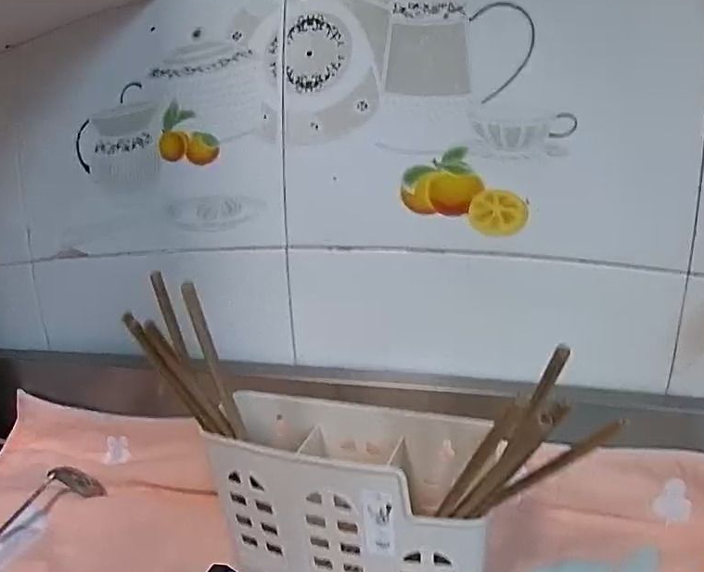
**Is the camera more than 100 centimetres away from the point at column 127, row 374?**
No

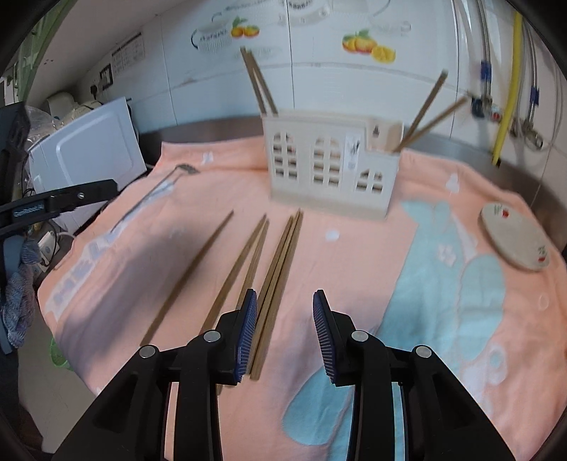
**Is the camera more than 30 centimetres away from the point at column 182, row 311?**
No

